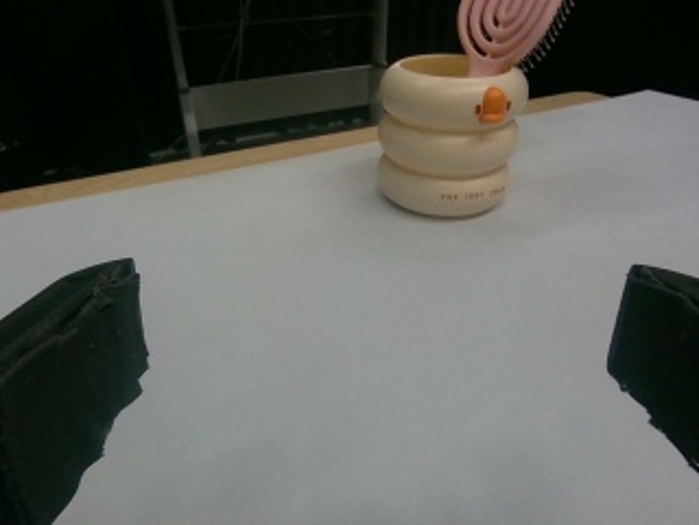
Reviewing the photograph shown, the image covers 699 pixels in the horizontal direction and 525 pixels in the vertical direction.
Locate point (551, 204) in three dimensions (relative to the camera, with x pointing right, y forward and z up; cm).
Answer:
(15.7, 37.5, 4.5)

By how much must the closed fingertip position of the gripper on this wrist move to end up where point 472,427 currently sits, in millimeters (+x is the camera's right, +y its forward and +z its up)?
(47, 88, -62)

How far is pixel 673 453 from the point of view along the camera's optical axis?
19.3 centimetres

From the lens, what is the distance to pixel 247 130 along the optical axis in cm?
190.0

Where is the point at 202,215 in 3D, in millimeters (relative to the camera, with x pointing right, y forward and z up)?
(-114, 361, 36)

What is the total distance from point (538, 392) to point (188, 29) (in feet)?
5.787

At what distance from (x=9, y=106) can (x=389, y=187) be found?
1706mm

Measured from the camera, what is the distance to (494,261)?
30.9cm

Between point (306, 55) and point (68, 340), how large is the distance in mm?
1987

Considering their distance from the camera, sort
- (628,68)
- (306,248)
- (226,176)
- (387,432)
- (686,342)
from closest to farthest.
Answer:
1. (686,342)
2. (387,432)
3. (306,248)
4. (226,176)
5. (628,68)

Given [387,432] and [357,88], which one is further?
[357,88]

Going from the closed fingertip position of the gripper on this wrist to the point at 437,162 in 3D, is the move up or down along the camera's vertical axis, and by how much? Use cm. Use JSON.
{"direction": "up", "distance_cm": 7.6}

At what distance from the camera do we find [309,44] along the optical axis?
1.848m

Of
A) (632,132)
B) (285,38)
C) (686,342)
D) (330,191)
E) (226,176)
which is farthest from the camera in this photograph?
(285,38)

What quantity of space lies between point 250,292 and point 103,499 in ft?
0.436

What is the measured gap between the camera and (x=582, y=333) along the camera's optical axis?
0.825 ft

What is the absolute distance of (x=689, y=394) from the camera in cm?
7.6

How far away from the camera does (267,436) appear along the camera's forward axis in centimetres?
19.8

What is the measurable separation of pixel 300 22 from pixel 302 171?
63.32 inches

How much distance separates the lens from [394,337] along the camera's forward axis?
24.9 centimetres

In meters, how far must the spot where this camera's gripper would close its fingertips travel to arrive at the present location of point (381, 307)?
0.157

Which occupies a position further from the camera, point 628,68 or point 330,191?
point 628,68

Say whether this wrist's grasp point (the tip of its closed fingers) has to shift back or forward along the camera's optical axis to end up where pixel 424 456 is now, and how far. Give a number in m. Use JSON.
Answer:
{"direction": "forward", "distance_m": 0.077}

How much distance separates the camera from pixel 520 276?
0.963 feet

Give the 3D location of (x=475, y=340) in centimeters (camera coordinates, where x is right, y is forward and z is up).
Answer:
(6.4, 24.7, -4.0)

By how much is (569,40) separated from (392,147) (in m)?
1.130

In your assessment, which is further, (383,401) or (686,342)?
(383,401)
